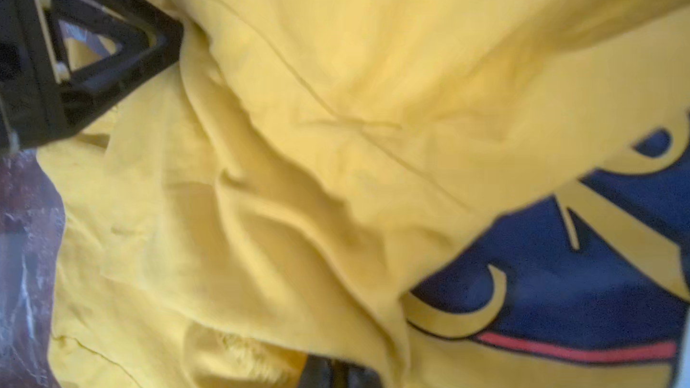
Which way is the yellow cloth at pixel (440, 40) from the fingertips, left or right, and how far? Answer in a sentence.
The off-center distance of the yellow cloth at pixel (440, 40) from the gripper centerline is 0.032 m right.
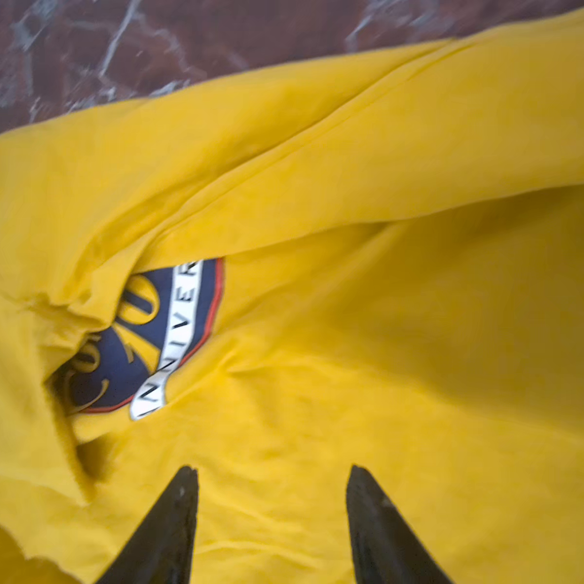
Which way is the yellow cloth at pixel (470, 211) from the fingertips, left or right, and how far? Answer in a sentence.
The off-center distance of the yellow cloth at pixel (470, 211) from the gripper centerline is 0.091 m right.
